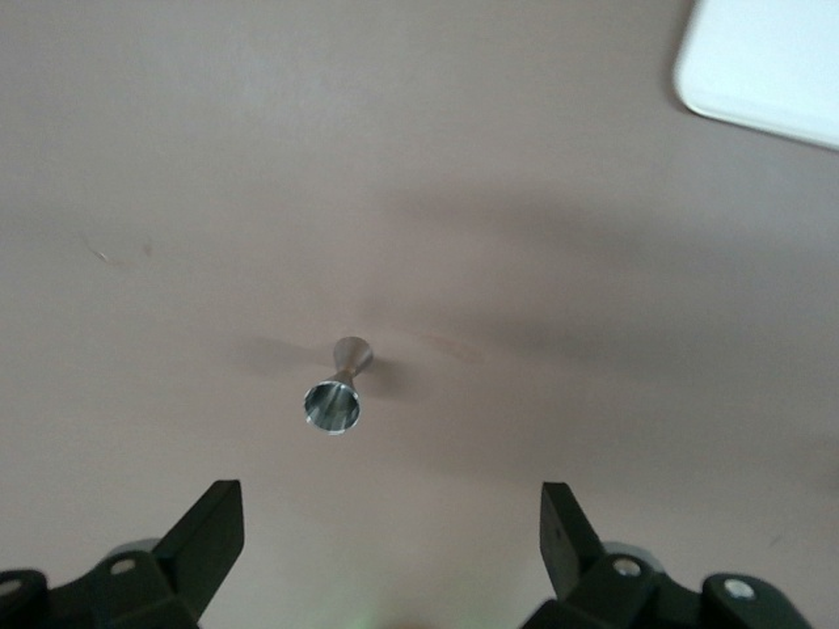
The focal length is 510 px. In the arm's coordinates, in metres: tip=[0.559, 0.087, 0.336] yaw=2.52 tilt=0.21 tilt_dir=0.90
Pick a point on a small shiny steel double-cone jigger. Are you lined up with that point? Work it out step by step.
Small shiny steel double-cone jigger: pixel (336, 393)
Where the gripper would land: (415, 280)
Offset right in the image: about -0.067 m
Offset up in the image: about -0.076 m
Image right, in the arm's axes = (cos(yaw), sin(yaw)) = (cos(2.52), sin(2.52)) = (-0.813, 0.582)
Image up, in the arm's axes = (-sin(yaw), cos(yaw)) = (-0.582, -0.813)
Move = offset right * image right + offset up * image up = -0.067 * (-0.813, 0.582) + (-0.076) * (-0.582, -0.813) = (0.099, 0.023) m
Target = tip + move = (0.559, 0.087) + (0.099, 0.023) = (0.658, 0.110) m
Length of the move = sqrt(0.099^2 + 0.023^2) = 0.102 m
Lined up (within 0.02 m)? 0.102 >= 0.02, so no
